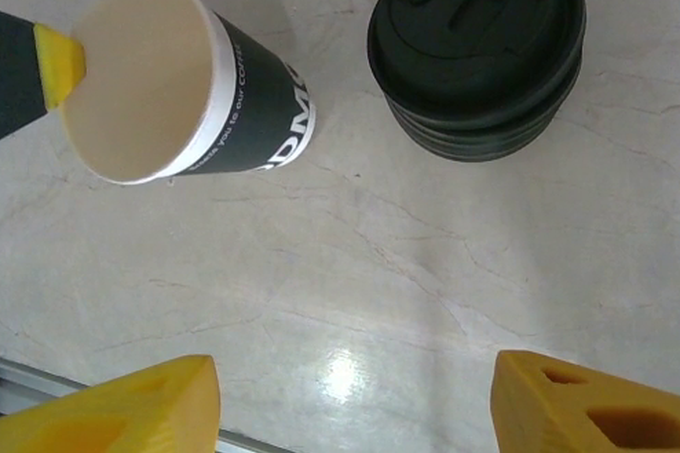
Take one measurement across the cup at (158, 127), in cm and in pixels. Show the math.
True span ≈ 8.4 cm
Opposite edges: (116, 182), (236, 27)
Span in the image = √((236 - 116)² + (182 - 27)²) = 196 px
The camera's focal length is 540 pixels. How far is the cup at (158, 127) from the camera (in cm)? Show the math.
Depth = focal length · true span / span in the image = 540 · 8.4 / 196 = 23.1 cm
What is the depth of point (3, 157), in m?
0.399
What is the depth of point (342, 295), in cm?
32.9
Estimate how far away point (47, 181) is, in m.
0.389
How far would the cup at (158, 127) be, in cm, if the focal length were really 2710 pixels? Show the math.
Depth = focal length · true span / span in the image = 2710 · 8.4 / 196 = 116.1 cm
